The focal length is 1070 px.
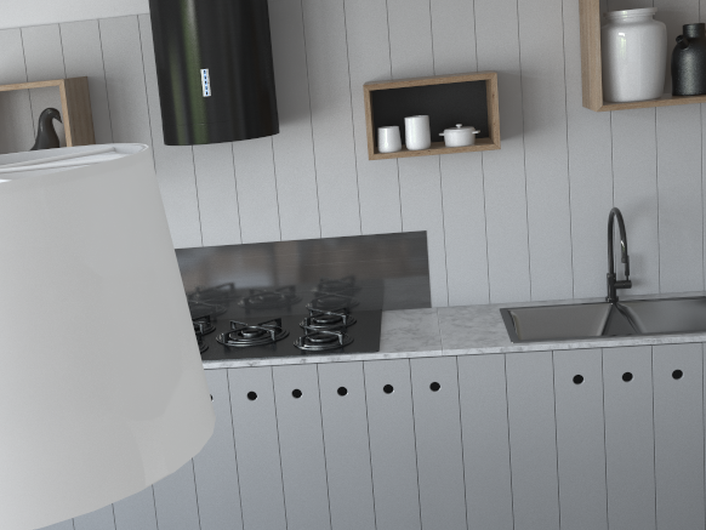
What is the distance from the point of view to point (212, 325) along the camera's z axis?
4.02 m

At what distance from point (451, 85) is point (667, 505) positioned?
1.61 metres

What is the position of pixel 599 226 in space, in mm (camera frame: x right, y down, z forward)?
(892, -142, 4021)

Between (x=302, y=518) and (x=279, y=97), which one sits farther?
(x=279, y=97)

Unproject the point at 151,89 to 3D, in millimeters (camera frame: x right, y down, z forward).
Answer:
(-763, -663, 3979)

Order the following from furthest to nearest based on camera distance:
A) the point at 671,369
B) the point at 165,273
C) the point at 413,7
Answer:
1. the point at 413,7
2. the point at 671,369
3. the point at 165,273

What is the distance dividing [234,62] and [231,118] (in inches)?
7.3

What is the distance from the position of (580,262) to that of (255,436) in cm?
137

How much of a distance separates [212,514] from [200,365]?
2.76 m

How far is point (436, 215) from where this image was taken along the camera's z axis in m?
4.04

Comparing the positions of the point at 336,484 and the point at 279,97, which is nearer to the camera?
the point at 336,484

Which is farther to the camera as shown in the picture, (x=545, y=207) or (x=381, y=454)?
(x=545, y=207)

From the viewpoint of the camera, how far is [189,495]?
3702 mm

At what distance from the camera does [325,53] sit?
393 centimetres

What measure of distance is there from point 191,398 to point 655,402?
110 inches

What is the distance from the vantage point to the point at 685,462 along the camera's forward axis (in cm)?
360

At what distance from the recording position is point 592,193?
13.1ft

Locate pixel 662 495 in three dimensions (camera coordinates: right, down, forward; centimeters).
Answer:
(101, 75, 362)

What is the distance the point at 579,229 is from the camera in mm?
4028

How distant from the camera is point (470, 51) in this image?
3.91 metres

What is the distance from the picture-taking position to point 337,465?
365 centimetres

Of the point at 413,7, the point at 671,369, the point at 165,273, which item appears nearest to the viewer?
the point at 165,273

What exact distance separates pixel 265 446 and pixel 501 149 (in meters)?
1.37
